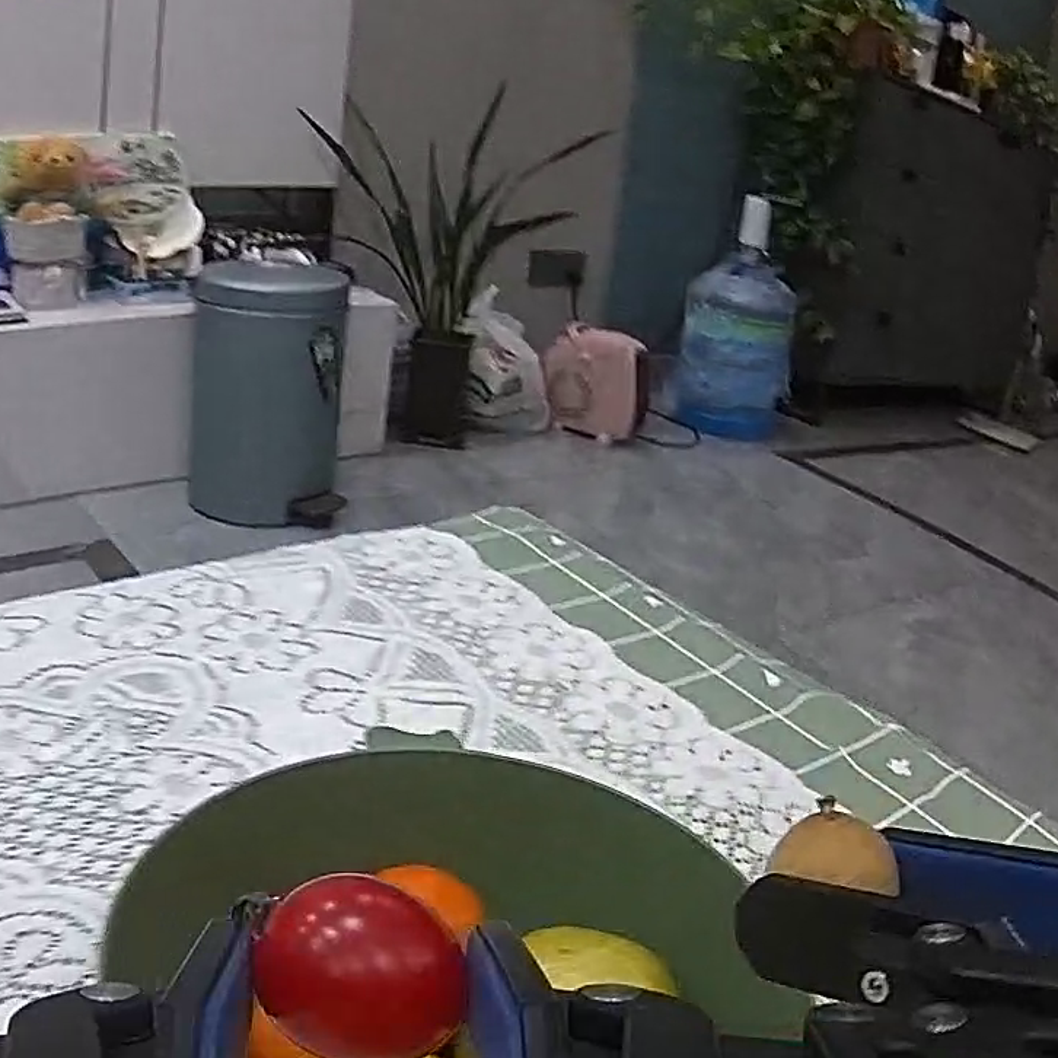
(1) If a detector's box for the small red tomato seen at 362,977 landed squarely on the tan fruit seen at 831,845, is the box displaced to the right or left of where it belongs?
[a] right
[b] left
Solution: a
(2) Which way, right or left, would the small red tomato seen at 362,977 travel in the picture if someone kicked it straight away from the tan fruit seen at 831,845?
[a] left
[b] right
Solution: a
